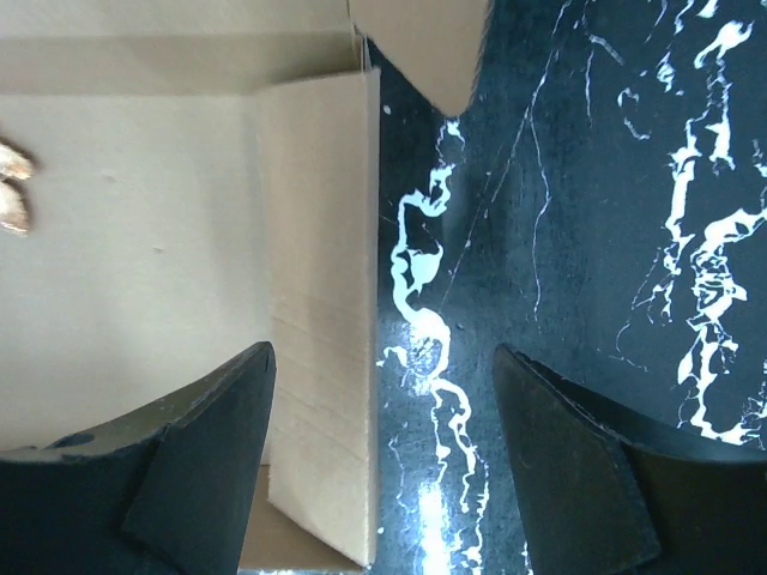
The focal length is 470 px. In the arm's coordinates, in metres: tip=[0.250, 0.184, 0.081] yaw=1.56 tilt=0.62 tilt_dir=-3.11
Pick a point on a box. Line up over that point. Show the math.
Box: at (198, 134)
Spot straight below the gripper: (389, 297)
Gap right in the picture ≈ -0.078 m
Gap up in the picture ≈ 0.072 m
Picture right, in the arm's axes = (cos(yaw), sin(yaw)) = (cos(1.56), sin(1.56)) = (0.011, 1.000)
Picture up, in the arm's axes = (-sin(yaw), cos(yaw)) = (-1.000, 0.011)
Move = gap right * picture right + gap up * picture up = -0.078 * (0.011, 1.000) + 0.072 * (-1.000, 0.011) = (-0.073, -0.077) m
New position = tip + move = (0.250, 0.184) + (-0.073, -0.077) = (0.177, 0.107) m
Length of the move = sqrt((-0.073)^2 + (-0.077)^2) = 0.106 m
Lined up to begin with (within 0.02 m)? 0.106 >= 0.02, so no
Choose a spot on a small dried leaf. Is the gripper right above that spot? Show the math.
Small dried leaf: at (14, 218)
Spot straight below the gripper: (389, 297)
Gap right in the picture ≈ -0.161 m
Gap up in the picture ≈ 0.039 m
Picture right, in the arm's axes = (cos(yaw), sin(yaw)) = (cos(1.56), sin(1.56)) = (0.011, 1.000)
Picture up, in the arm's axes = (-sin(yaw), cos(yaw)) = (-1.000, 0.011)
Move = gap right * picture right + gap up * picture up = -0.161 * (0.011, 1.000) + 0.039 * (-1.000, 0.011) = (-0.041, -0.161) m
New position = tip + move = (0.250, 0.184) + (-0.041, -0.161) = (0.209, 0.023) m
Length of the move = sqrt((-0.041)^2 + (-0.161)^2) = 0.166 m
Lined up (within 0.02 m)? 0.166 >= 0.02, so no
